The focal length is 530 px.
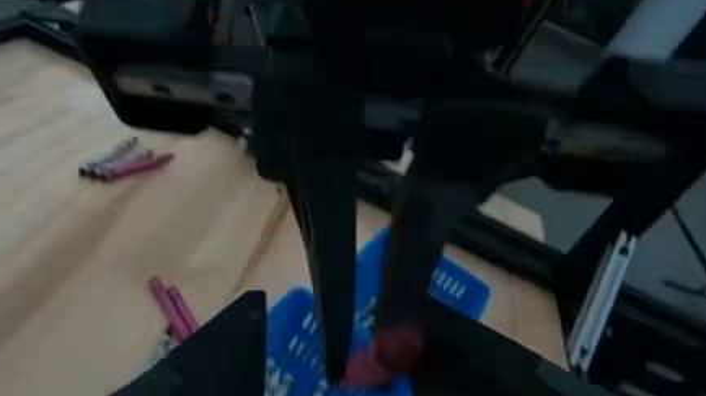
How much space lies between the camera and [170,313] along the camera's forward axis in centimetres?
38.9

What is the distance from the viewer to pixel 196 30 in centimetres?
14.9

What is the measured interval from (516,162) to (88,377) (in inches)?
11.93

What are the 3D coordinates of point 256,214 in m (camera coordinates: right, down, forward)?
(-0.100, 0.017, 0.536)

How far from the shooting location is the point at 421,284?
0.139 metres

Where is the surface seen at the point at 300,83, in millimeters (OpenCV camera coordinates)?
(-15, -31, 147)

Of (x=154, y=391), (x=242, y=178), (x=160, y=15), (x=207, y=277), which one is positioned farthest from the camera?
(x=242, y=178)

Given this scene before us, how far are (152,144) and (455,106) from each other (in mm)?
477

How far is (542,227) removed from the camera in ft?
2.617

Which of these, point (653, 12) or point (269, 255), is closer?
point (269, 255)

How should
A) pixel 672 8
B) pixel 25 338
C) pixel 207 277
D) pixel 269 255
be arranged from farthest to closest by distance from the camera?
1. pixel 672 8
2. pixel 269 255
3. pixel 207 277
4. pixel 25 338

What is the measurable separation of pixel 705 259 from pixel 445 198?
3689 mm

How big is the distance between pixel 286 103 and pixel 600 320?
53.2 cm

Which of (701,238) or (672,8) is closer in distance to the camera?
(701,238)

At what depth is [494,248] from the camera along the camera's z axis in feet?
2.137

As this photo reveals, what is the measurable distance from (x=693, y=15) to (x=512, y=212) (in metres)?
4.485

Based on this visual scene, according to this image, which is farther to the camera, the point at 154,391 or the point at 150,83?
the point at 150,83

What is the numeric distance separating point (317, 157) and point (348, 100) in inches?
0.71

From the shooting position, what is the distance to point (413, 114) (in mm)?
165

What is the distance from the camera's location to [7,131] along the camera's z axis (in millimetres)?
475

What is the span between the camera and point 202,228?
19.03 inches

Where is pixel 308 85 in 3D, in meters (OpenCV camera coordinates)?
(-0.013, -0.031, 0.147)

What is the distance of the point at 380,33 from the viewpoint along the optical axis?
0.503ft
